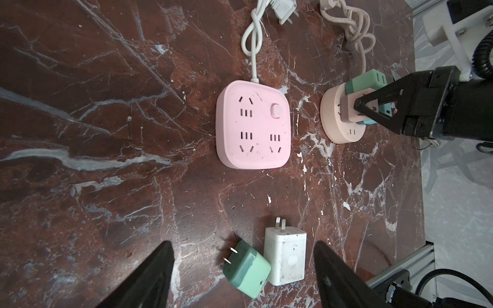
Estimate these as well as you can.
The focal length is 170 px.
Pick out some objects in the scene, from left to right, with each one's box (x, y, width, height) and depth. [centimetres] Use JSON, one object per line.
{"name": "green charger", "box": [223, 240, 48, 59], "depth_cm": 19.6}
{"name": "white charger", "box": [263, 217, 44, 69], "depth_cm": 21.9}
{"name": "round beige power strip", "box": [320, 83, 46, 61], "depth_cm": 29.7}

